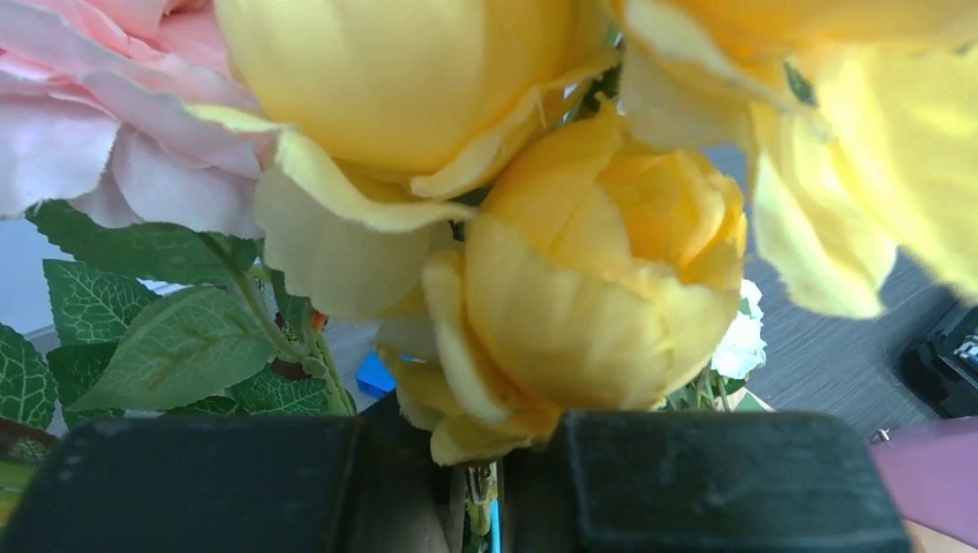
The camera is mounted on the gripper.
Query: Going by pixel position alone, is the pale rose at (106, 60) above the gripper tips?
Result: yes
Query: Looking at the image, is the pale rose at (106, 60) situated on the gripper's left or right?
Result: left
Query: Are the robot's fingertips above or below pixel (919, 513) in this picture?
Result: above
